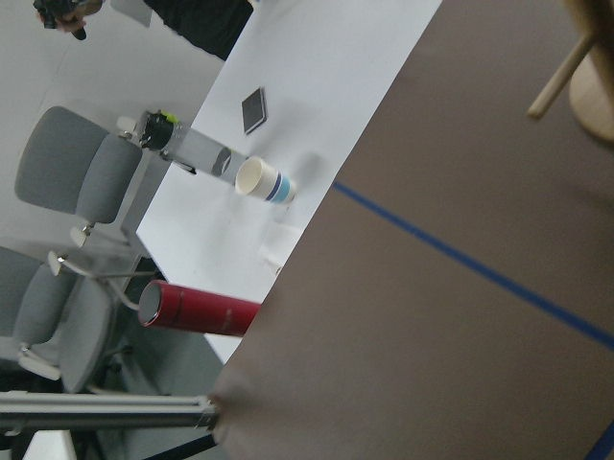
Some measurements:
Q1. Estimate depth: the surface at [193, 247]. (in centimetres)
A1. The camera is 91 cm from the surface at [193, 247].

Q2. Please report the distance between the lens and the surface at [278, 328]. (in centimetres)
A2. 60 cm, roughly.

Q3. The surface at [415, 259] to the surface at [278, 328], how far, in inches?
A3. They're about 9 in apart.

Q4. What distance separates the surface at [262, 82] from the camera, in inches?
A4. It's roughly 37 in from the lens.

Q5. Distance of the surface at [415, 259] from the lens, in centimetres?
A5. I'd estimate 49 cm.

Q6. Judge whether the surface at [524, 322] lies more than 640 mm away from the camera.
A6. no

